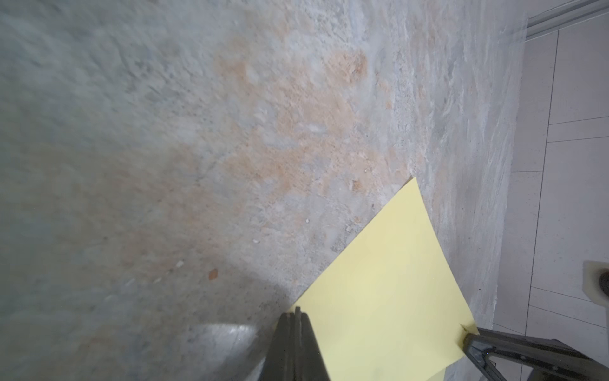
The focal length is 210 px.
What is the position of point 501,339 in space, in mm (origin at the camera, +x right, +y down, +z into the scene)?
(173, 111, 178)

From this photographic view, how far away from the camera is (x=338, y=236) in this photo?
10.6cm

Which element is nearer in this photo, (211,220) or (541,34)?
(211,220)

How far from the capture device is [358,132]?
11.1 cm

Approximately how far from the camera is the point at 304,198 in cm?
9.1

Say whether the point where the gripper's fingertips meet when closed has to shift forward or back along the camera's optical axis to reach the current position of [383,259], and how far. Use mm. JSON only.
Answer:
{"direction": "forward", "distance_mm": 39}

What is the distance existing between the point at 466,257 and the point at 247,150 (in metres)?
0.295

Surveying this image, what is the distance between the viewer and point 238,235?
0.074m

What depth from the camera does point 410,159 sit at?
0.149 meters

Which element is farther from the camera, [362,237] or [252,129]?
[362,237]

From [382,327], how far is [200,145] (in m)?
0.145

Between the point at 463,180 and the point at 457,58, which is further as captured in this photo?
the point at 463,180

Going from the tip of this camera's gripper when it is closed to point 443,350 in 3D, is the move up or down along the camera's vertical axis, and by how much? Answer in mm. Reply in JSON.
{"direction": "down", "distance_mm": 79}

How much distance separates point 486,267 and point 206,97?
0.434 meters

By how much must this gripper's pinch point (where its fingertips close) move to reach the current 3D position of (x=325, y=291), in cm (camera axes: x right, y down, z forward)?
(1.4, -0.8, 0.7)

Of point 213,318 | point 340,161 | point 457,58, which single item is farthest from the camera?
point 457,58

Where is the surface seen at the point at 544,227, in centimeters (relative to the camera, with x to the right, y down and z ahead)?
(51.5, 5.5, 43.9)

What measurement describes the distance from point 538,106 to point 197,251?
724 millimetres

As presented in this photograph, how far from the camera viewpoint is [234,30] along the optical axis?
0.227ft

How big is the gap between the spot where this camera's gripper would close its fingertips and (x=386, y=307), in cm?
7.5

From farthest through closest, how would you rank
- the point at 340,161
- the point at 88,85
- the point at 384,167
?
the point at 384,167 > the point at 340,161 > the point at 88,85

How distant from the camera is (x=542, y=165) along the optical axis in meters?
0.454

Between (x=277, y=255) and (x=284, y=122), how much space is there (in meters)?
0.049

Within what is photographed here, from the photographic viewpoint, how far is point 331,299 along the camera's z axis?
0.346 feet

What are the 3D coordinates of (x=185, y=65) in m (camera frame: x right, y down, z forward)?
(-0.032, -0.036, 0.061)

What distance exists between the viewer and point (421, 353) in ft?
0.569

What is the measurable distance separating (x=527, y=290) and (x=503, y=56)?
43.8 centimetres
